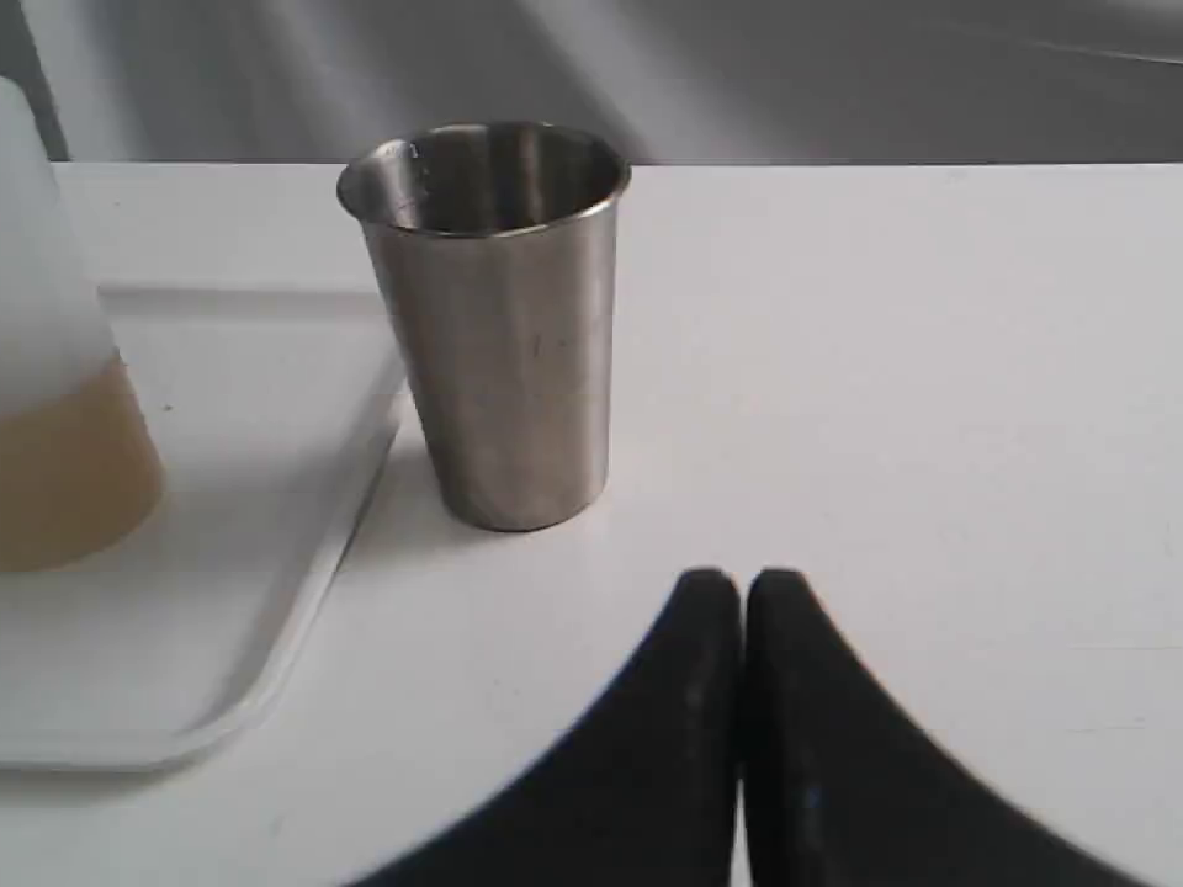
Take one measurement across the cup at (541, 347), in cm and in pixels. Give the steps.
Real span ≈ 13.5 cm
Edge pixels: (463, 124), (594, 499)
Span in pixels = √((594 - 463)² + (499 - 124)²) = 397 px
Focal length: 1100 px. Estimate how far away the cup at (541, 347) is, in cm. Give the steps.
Distance from the camera = focal length · real span / span in pixels = 1100 · 13.5 / 397 = 37.4 cm
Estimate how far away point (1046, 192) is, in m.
0.650
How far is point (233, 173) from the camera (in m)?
0.636
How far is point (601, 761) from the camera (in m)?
0.081
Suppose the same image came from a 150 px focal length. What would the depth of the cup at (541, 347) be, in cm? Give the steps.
Distance from the camera = focal length · real span / span in pixels = 150 · 13.5 / 397 = 5.1 cm
